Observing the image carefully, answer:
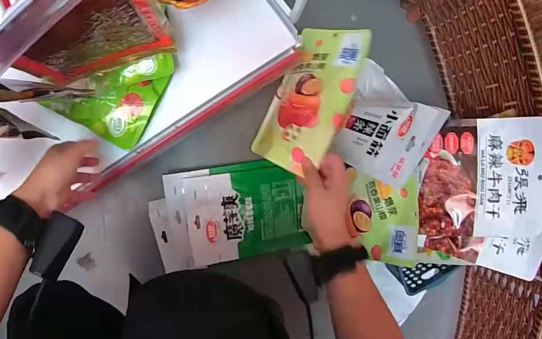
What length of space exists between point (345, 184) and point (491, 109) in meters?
0.31

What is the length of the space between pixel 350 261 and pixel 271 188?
24.1cm

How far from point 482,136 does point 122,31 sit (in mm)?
505

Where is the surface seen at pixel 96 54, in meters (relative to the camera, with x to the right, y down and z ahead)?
(-0.194, -0.128, 0.348)

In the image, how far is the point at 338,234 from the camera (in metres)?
0.43

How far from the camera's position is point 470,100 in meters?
0.57

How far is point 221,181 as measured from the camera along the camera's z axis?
0.60 m

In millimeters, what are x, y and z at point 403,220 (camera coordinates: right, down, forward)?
(201, 78, 506)

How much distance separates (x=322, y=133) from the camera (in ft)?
1.58

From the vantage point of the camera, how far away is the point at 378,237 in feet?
1.78

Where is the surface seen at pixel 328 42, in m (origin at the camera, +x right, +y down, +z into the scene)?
(0.096, -0.197, 0.530)

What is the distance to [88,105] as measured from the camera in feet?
1.42

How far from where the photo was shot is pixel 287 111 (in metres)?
0.53

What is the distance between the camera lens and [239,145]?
26.22 inches

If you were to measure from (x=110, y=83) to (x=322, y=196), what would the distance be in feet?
1.03

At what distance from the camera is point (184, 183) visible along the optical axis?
588 millimetres

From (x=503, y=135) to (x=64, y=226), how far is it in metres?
0.58
